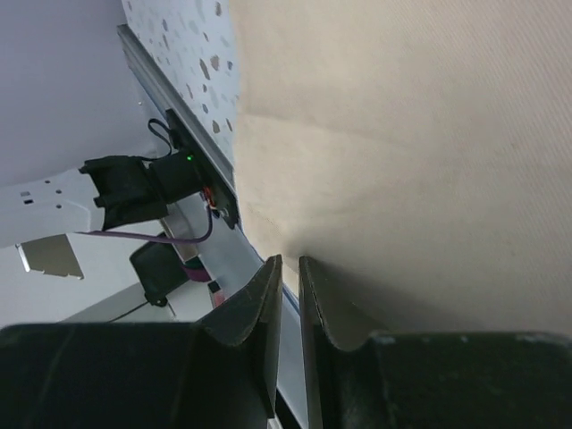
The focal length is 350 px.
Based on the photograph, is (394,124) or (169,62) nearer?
(394,124)

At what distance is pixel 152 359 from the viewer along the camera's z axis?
0.032m

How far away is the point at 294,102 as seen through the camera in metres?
0.134

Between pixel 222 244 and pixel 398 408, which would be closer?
pixel 398 408

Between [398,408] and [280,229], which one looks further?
[280,229]

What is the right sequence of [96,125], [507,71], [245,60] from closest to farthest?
[507,71]
[245,60]
[96,125]

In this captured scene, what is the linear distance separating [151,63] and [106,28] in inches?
4.88

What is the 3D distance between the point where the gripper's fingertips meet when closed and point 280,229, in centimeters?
2.1

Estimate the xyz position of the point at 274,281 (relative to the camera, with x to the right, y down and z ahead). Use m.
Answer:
(-0.006, 0.021, 0.119)

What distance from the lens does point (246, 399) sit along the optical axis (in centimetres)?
6.3

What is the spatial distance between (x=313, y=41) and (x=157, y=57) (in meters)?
0.432

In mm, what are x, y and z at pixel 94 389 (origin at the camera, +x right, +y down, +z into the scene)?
(-17, 15, 30)

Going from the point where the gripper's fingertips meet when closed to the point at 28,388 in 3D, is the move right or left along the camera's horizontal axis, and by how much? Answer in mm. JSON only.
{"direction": "left", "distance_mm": 22}

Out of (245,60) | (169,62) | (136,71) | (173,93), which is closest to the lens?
(245,60)

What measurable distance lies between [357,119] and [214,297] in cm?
85.6

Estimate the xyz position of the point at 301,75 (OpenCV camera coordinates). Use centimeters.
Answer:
(0.3, -5.3, 12.8)

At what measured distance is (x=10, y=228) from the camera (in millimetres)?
359

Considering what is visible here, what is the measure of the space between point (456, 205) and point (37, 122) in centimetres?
73.2

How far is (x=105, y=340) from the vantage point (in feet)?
0.107

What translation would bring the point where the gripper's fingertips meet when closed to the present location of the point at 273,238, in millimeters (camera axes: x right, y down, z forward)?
(-8, -9, 22)

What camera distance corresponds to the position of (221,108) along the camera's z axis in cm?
35.6

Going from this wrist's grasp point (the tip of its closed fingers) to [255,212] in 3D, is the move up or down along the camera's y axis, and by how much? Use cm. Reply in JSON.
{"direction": "up", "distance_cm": 2.2}

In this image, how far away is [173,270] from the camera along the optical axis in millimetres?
2392

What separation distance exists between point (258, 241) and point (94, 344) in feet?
0.498

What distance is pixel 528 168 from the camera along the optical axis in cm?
7.9

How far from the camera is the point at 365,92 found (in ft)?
0.355
